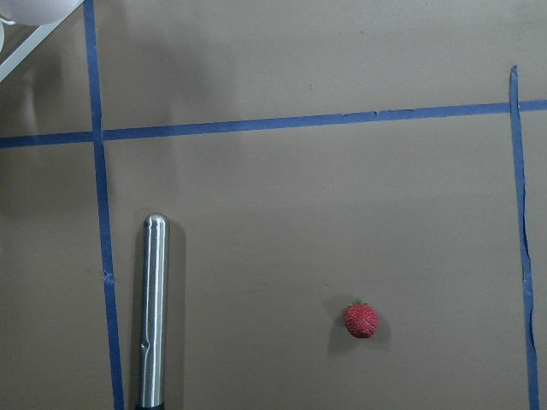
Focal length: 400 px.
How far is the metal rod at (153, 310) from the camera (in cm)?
36.4
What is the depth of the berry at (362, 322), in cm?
34.6
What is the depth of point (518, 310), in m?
0.380
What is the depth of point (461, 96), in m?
0.379
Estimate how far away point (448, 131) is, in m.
0.379
